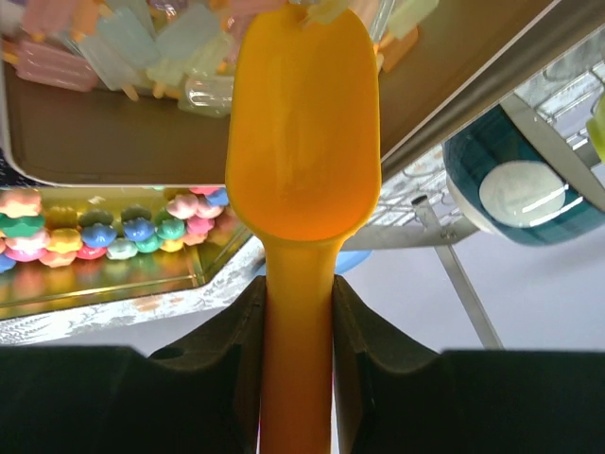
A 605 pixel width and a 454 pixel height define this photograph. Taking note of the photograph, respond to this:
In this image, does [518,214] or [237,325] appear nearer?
[237,325]

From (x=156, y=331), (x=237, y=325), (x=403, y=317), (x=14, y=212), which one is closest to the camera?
(x=237, y=325)

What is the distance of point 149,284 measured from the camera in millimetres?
321

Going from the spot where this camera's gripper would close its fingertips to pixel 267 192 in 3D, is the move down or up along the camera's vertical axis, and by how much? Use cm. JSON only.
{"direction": "up", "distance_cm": 3.2}

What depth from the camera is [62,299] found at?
0.278 metres

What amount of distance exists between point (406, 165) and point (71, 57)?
0.174 meters

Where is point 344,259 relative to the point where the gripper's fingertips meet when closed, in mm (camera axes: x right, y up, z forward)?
(68, -26, 449)

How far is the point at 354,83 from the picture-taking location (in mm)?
120

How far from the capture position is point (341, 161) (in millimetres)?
120

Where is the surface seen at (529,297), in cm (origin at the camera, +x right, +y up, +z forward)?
(32.3, -9.4, 52.3)

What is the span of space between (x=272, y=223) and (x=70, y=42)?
11.0 cm

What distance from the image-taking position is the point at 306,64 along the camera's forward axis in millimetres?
121

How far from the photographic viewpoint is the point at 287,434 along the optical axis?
0.111m

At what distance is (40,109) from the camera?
14.8 cm

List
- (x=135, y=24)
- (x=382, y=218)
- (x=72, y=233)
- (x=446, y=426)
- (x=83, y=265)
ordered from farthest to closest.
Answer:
(x=382, y=218), (x=83, y=265), (x=72, y=233), (x=135, y=24), (x=446, y=426)

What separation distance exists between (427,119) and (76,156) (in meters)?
0.170

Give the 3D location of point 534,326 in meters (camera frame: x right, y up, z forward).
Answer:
(0.326, -0.134, 0.518)

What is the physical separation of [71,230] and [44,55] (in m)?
0.151

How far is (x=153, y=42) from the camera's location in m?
0.152

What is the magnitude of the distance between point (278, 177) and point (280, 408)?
71 millimetres

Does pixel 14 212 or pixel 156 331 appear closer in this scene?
pixel 14 212

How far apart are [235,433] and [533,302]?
565 mm

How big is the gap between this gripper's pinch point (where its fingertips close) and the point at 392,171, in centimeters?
11.2

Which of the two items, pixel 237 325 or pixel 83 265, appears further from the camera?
pixel 83 265

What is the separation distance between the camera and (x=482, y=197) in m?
0.220

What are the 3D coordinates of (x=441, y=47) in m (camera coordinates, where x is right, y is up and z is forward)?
(0.072, 0.095, 0.190)

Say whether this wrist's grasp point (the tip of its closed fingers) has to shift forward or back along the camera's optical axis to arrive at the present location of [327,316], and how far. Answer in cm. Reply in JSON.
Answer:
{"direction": "back", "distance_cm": 3.0}
